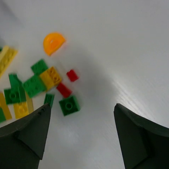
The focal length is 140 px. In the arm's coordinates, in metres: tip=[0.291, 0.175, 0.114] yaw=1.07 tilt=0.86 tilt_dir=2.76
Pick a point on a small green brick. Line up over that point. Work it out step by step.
Small green brick: pixel (69, 105)
Spot straight below the gripper: (91, 97)
Offset right in the image ~ -0.042 m
Offset up in the image ~ -0.013 m
Image right, in the arm's axes = (cos(yaw), sin(yaw)) = (cos(1.07), sin(1.07)) = (0.480, 0.877)
Image up, in the arm's axes = (-sin(yaw), cos(yaw)) = (-0.877, 0.480)
Move = offset right * image right + offset up * image up = -0.042 * (0.480, 0.877) + (-0.013) * (-0.877, 0.480) = (-0.009, -0.043) m
Target = tip + move = (0.291, 0.175) + (-0.009, -0.043) = (0.282, 0.132) m
Distance to move = sqrt((-0.009)**2 + (-0.043)**2) = 0.044 m
Already lined up (within 0.02 m)? 0.044 >= 0.02, so no
